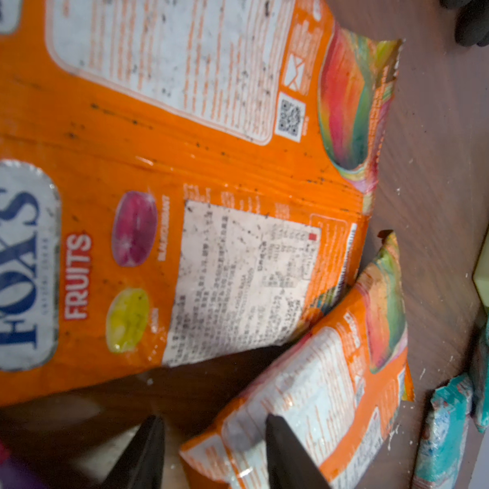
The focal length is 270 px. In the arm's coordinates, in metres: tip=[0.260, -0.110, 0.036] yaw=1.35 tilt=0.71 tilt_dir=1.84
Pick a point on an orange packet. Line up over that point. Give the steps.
Orange packet: at (337, 386)
Going straight down, the gripper lands at: (212, 421)
Offset right in the image ≈ 0.058 m
Offset up in the image ≈ -0.002 m
Image right, in the arm's axes = (cos(yaw), sin(yaw)) = (cos(1.35), sin(1.35)) = (0.219, 0.976)
Image up, in the arm's axes = (-sin(yaw), cos(yaw)) = (-0.976, 0.219)
Move = offset right × image right + offset up × image up = 0.058 × (0.219, 0.976) + (-0.002) × (-0.976, 0.219) = (0.015, 0.056) m
Goal = tip + move = (0.260, -0.110) + (0.015, 0.056) = (0.275, -0.054) m
Distance to move = √(0.015² + 0.056²) = 0.058 m
Lined up already (within 0.02 m)? 0.058 ≥ 0.02, so no
